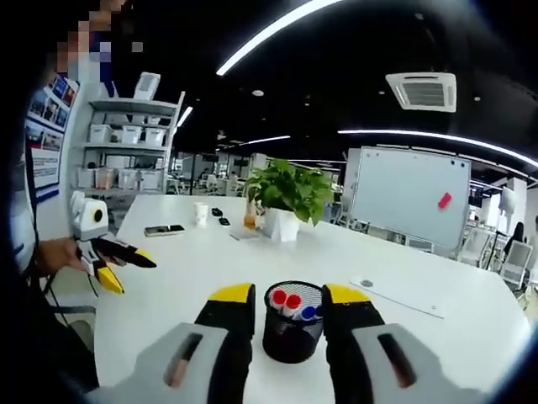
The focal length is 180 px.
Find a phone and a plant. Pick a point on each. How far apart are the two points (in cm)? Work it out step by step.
Phone: at (157, 231), depth ≈ 54.2 cm
Plant: at (284, 187), depth ≈ 64.2 cm
Offset in the image plane ≈ 50.4 cm
Depth offset = 64.2 - 54.2 = 10.0 cm
Straight-line distance = √(offset in the image plane² + depth offset²) = √(50.4² + 10.0²) = 51.4 cm
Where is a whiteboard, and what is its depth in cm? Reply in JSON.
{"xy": [402, 184], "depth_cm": 102.8}
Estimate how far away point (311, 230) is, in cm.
95.2
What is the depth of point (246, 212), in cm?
85.9
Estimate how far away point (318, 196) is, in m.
0.686
